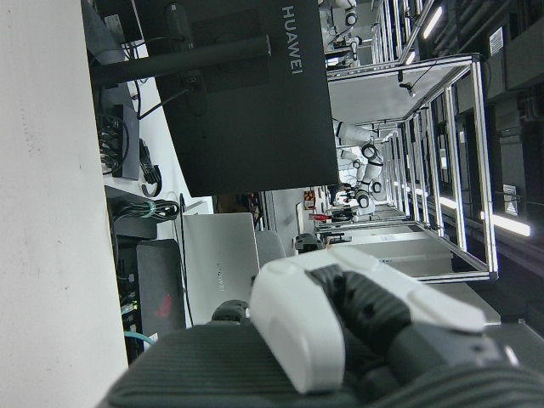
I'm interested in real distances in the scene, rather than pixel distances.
The distance separating the spot at pixel (289, 53) and the spot at pixel (53, 287) is roughly 20.0in.
The spot at pixel (42, 114) and the spot at pixel (161, 152) sit about 18.4in from each other.
The distance from the camera to the spot at pixel (421, 312) is 3.3in.
In this photo, of the spot at pixel (161, 152) and the spot at pixel (53, 287), the more distant one is the spot at pixel (161, 152).
When the spot at pixel (110, 376) and the spot at pixel (42, 114) are compared by camera distance, the farther is the spot at pixel (110, 376).
Measured from the camera, the spot at pixel (289, 53) is 26.8in away.
The distance separating the spot at pixel (421, 312) and the spot at pixel (87, 290) is roughly 21.6in.
